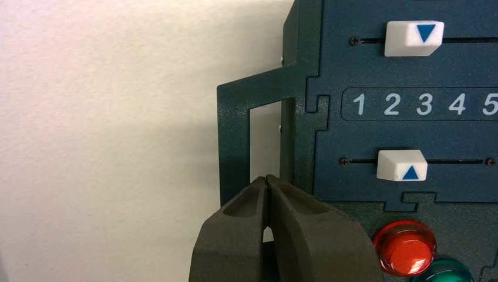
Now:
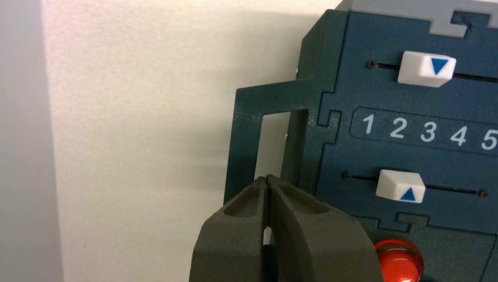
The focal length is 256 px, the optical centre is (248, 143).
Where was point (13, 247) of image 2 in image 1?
out of view
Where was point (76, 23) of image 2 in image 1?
out of view
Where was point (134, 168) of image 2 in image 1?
[51, 185]
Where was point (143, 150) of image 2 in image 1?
[56, 166]
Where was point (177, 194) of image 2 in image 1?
[98, 205]
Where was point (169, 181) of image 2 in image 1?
[88, 193]
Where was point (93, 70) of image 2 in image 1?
out of view
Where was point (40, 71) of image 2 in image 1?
out of view
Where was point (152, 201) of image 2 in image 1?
[76, 214]
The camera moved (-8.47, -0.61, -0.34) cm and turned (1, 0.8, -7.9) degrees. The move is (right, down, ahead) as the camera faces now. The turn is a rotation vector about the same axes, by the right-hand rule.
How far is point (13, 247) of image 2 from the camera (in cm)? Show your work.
Match in image 1: out of view, so can't triangulate
Estimated depth ≈ 21.1 cm
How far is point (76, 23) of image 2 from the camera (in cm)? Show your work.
Match in image 1: out of view, so can't triangulate
Estimated depth ≈ 21.1 cm
